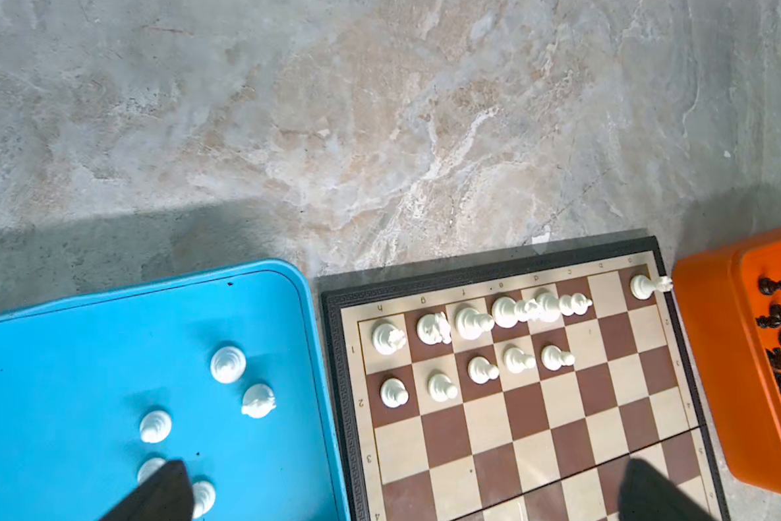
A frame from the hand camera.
how much to nudge the hand left or right for the blue tray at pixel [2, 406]
Measure in m. Round it. Answer: 0.21 to the left
